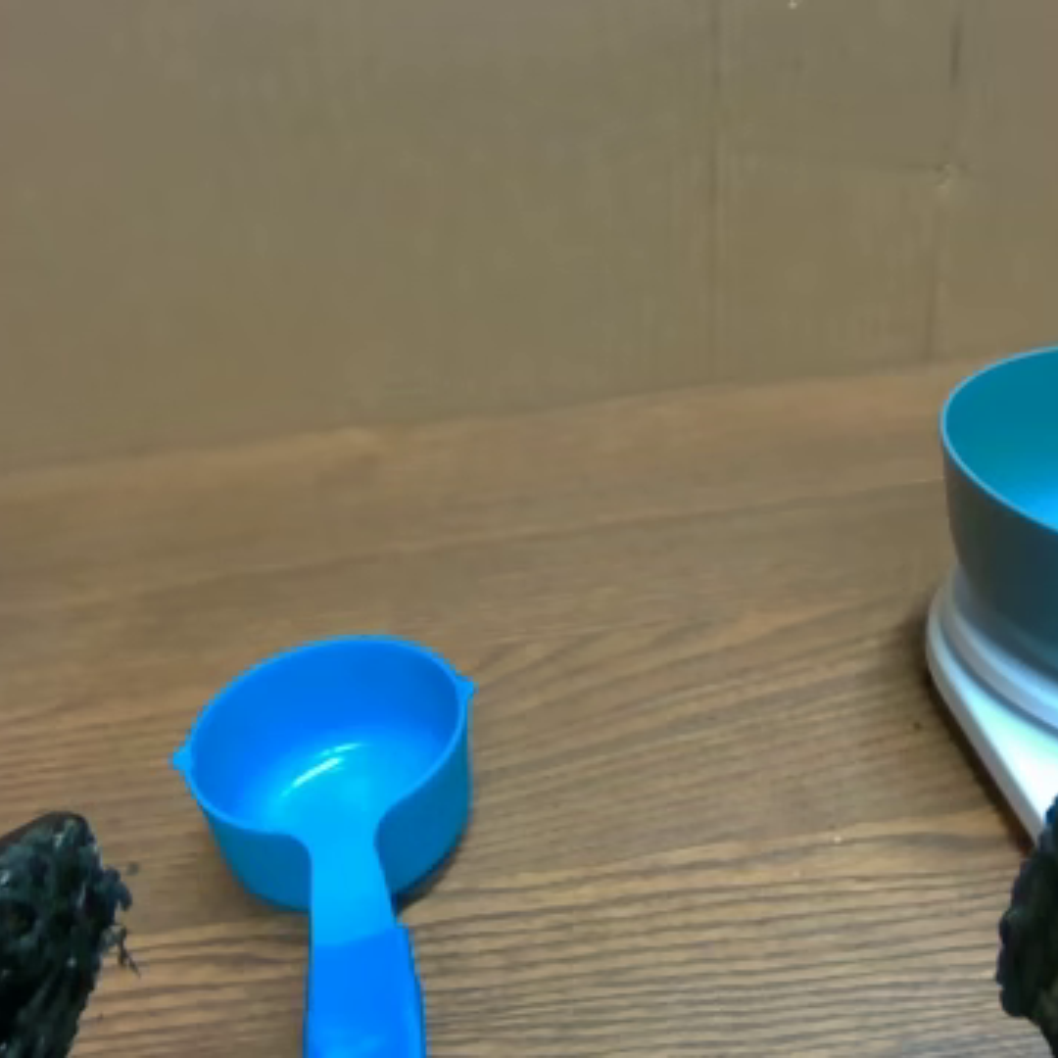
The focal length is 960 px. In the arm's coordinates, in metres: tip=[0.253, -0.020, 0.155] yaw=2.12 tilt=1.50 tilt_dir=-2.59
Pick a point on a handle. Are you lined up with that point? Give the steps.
Handle: at (360, 994)
Going straight down, the gripper lands: below the picture
Gap right in the picture: about -0.055 m
Gap up in the picture: about 0.067 m
Picture right, in the arm's axes = (cos(yaw), sin(yaw)) = (cos(2.12), sin(2.12)) = (-0.522, 0.853)
Picture up, in the arm's axes = (-sin(yaw), cos(yaw)) = (-0.853, -0.522)
Move = gap right * picture right + gap up * picture up = -0.055 * (-0.522, 0.853) + 0.067 * (-0.853, -0.522) = (-0.028, -0.082) m
Goal = tip + move = (0.253, -0.020) + (-0.028, -0.082) = (0.225, -0.102) m
Length of the move = sqrt((-0.028)^2 + (-0.082)^2) = 0.087 m
Lined up (within 0.02 m)? 0.087 >= 0.02, so no
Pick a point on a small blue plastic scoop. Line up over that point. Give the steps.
Small blue plastic scoop: at (321, 759)
Going straight down, the gripper lands: below the picture
Gap right in the picture: about -0.097 m
Gap up in the picture: about 0.181 m
Picture right, in the arm's axes = (cos(yaw), sin(yaw)) = (cos(2.12), sin(2.12)) = (-0.522, 0.853)
Picture up, in the arm's axes = (-sin(yaw), cos(yaw)) = (-0.853, -0.522)
Move = gap right * picture right + gap up * picture up = -0.097 * (-0.522, 0.853) + 0.181 * (-0.853, -0.522) = (-0.104, -0.177) m
Goal = tip + move = (0.253, -0.020) + (-0.104, -0.177) = (0.149, -0.197) m
Length of the move = sqrt((-0.104)^2 + (-0.177)^2) = 0.205 m
Lined up before the move (within 0.02 m)? 0.205 >= 0.02, so no
